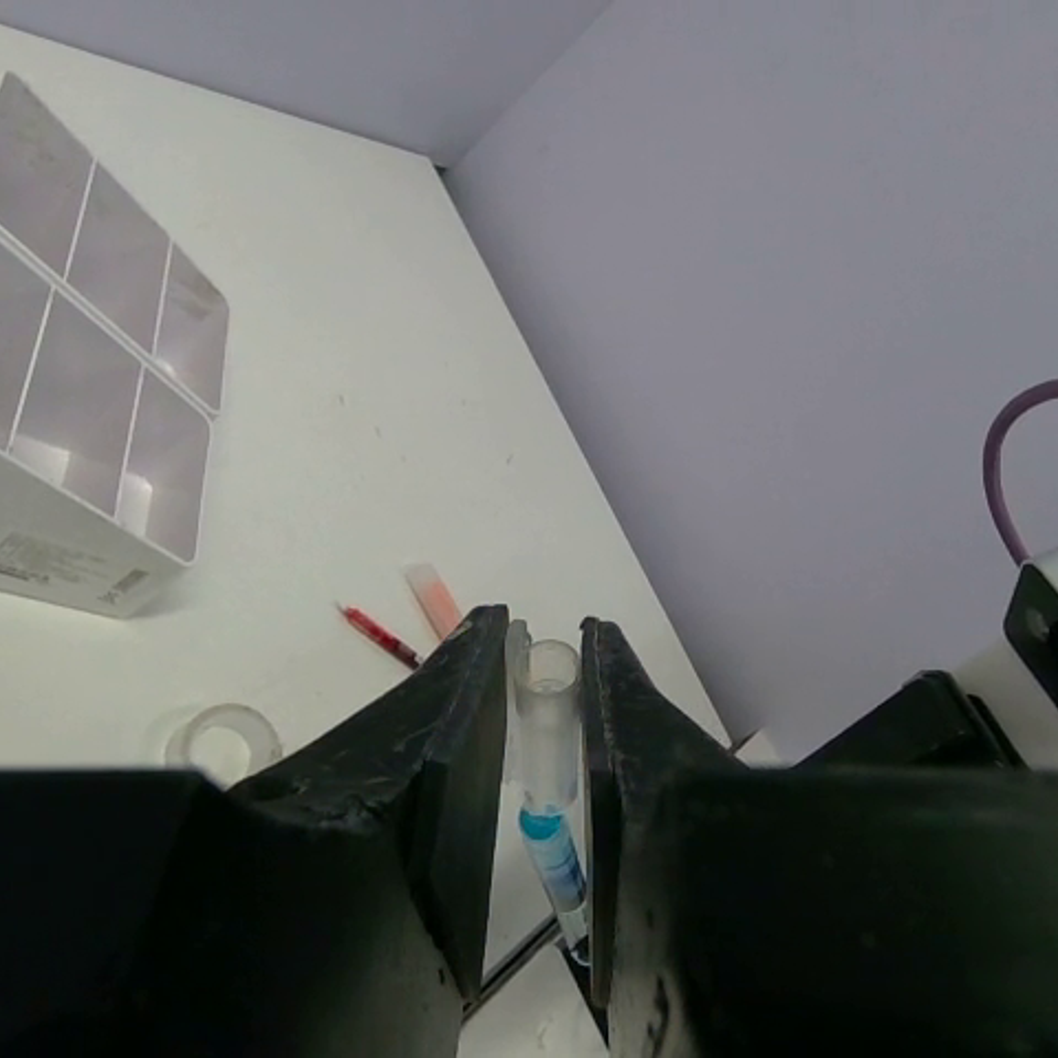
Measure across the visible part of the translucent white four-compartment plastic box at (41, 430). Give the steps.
True size ≈ 21.4 cm
Edges: (5, 589), (103, 161)
Size in the image = sqrt((103 - 5)^2 + (589 - 161)^2) = 439 px
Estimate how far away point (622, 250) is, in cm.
87.5
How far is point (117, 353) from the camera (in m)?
0.403
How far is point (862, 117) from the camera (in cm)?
73.6
